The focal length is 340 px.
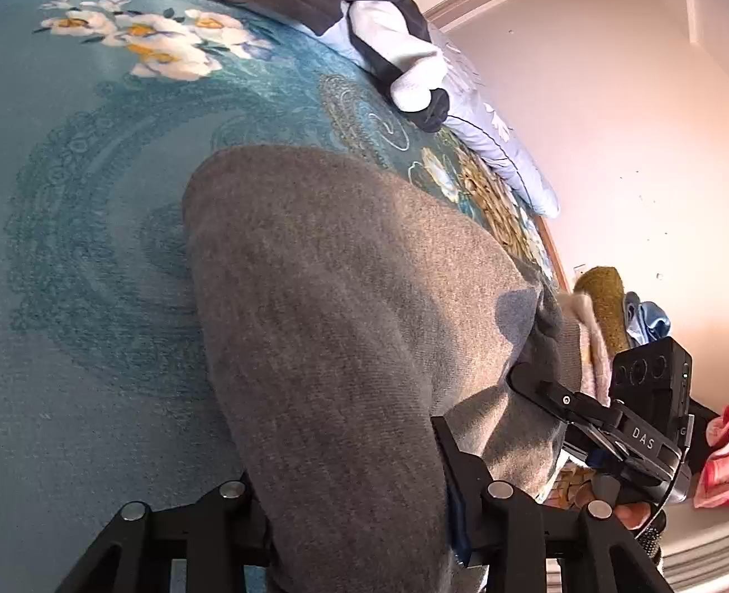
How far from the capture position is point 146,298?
12.4cm

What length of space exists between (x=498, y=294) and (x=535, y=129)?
247.1cm

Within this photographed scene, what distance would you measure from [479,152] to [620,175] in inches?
68.47

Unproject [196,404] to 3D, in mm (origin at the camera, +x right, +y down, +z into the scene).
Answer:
(-69, 43, 123)

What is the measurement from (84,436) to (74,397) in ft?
0.048

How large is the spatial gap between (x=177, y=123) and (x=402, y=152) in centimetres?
26.2

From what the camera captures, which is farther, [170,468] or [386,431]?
[170,468]

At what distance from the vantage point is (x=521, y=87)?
2.067m

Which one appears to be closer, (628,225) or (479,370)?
(479,370)

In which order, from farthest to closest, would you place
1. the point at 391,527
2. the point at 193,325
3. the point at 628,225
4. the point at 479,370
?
1. the point at 628,225
2. the point at 479,370
3. the point at 193,325
4. the point at 391,527

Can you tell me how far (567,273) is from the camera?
184.5 cm

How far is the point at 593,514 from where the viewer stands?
0.053 m

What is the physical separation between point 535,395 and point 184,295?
0.636 ft

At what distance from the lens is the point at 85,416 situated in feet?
0.289

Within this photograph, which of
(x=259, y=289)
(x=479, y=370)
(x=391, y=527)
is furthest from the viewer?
(x=479, y=370)

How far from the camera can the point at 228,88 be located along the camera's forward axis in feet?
0.676

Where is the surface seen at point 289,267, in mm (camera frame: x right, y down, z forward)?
(-19, -8, 86)

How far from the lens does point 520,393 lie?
6.95 inches

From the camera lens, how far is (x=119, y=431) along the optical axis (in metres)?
0.096

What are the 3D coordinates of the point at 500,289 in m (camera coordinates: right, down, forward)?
(0.072, -0.005, 0.172)

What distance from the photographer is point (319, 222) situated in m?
0.100

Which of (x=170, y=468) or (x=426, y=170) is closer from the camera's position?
(x=170, y=468)

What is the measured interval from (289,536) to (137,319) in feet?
0.347
